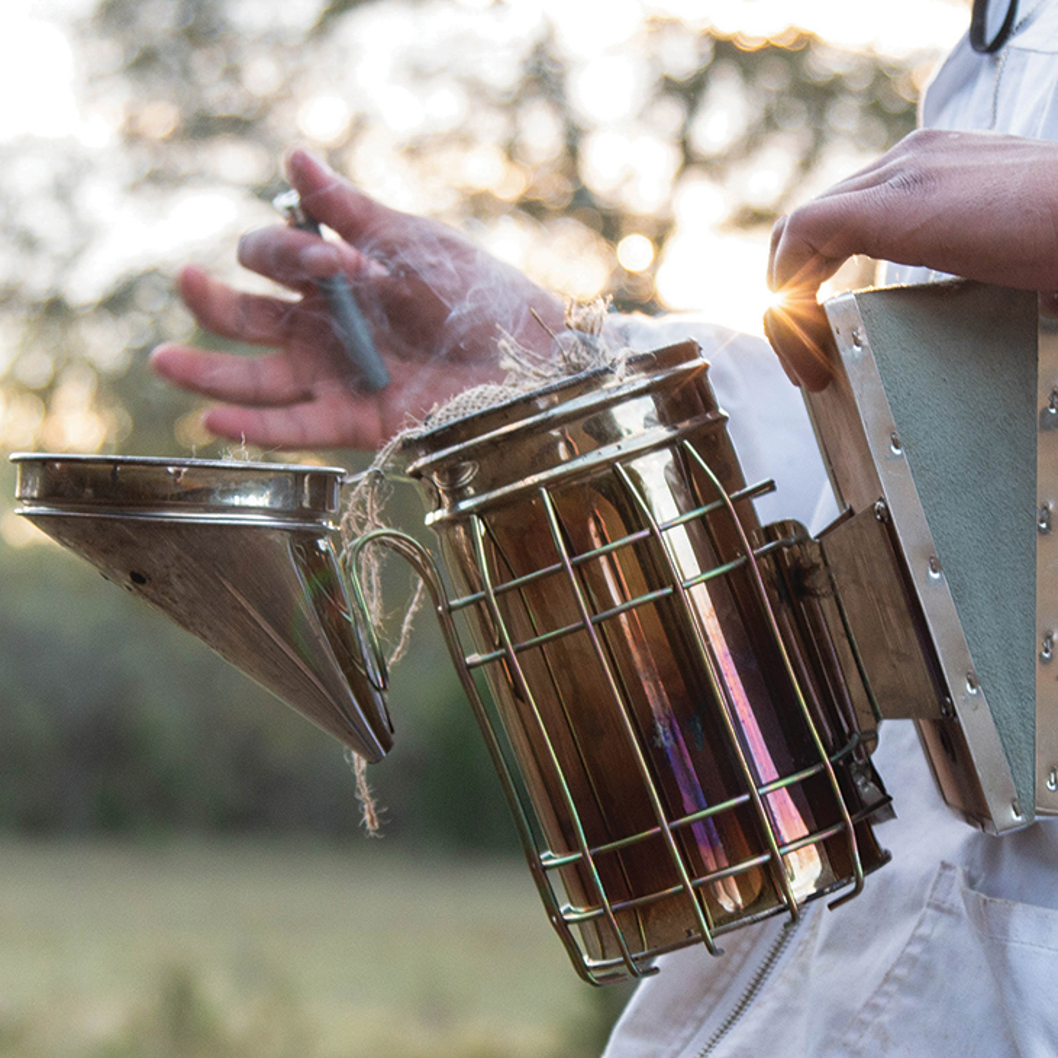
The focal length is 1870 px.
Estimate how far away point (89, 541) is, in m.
0.59
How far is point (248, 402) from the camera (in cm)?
76.3
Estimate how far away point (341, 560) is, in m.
0.63
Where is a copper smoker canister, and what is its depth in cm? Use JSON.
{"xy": [645, 664], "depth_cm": 58.5}
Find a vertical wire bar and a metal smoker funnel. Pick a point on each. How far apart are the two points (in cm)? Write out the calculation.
Vertical wire bar: pixel (631, 726), depth ≈ 58.0 cm
Metal smoker funnel: pixel (226, 567), depth ≈ 59.7 cm
Offset in the image plane ≈ 13.8 cm
Depth offset = 59.7 - 58.0 = 1.7 cm
Straight-line distance = √(offset in the image plane² + depth offset²) = √(13.8² + 1.7²) = 13.9 cm
